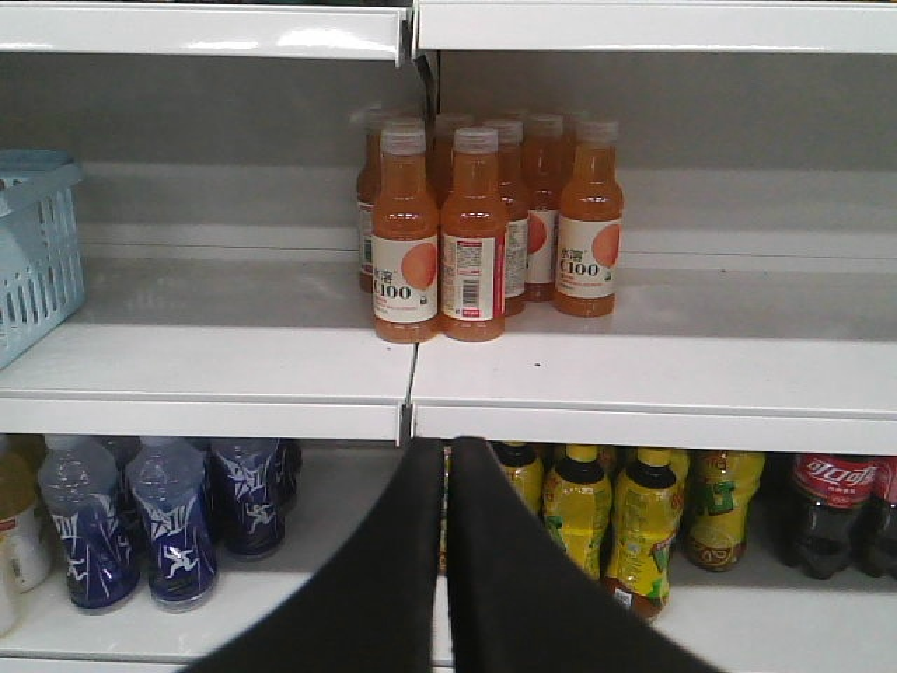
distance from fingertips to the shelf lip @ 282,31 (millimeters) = 405
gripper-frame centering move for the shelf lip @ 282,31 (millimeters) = 101 left, then 80 up
